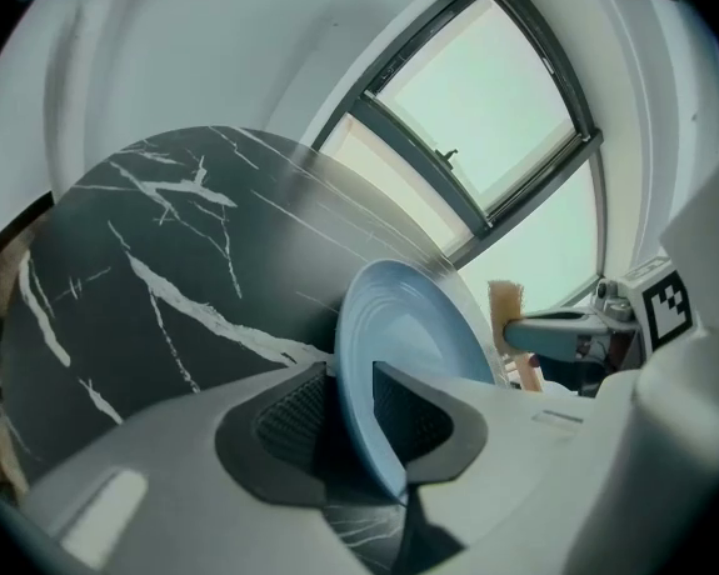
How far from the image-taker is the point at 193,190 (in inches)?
4.71

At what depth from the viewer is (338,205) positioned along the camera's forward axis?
289mm

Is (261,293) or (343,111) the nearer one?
(261,293)

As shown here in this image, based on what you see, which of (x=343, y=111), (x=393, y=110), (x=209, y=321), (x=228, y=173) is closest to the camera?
(x=209, y=321)

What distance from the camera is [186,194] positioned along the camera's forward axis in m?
0.114

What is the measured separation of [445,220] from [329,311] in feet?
3.117

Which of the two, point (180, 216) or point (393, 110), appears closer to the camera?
point (180, 216)

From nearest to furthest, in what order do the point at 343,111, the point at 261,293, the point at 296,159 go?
the point at 261,293 → the point at 296,159 → the point at 343,111

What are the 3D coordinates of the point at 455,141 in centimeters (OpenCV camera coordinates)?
(42.7, -62.1, 63.6)

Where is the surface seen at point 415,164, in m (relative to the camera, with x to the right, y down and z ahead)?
(0.236, -0.499, 0.665)

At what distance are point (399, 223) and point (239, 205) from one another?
0.394 metres

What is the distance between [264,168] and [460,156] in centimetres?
86.7

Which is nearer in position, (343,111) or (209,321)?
(209,321)

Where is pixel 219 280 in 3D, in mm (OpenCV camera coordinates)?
(-92, -3, 106)

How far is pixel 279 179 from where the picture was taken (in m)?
0.220

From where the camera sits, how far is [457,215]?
2.810 ft

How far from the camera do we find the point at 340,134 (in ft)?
1.997

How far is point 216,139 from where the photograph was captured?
0.176 metres

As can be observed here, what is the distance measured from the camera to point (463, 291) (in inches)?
20.18

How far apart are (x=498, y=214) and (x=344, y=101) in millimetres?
863

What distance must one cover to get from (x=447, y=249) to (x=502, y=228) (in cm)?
31.8

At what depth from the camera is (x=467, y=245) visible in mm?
937

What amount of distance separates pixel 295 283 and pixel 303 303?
1.9 centimetres
